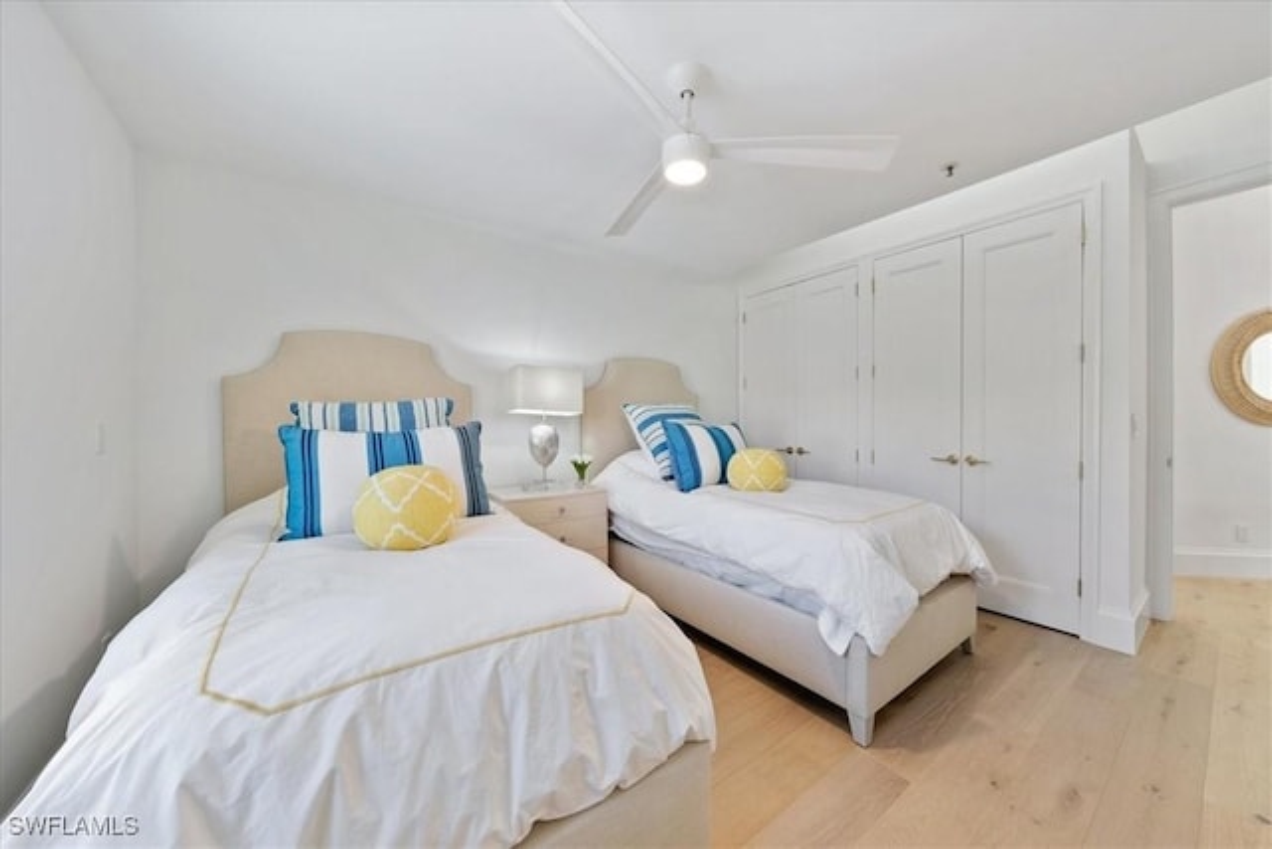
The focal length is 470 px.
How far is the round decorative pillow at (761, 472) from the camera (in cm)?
248.0
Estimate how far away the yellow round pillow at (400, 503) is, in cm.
142.1
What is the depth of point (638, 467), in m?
2.891
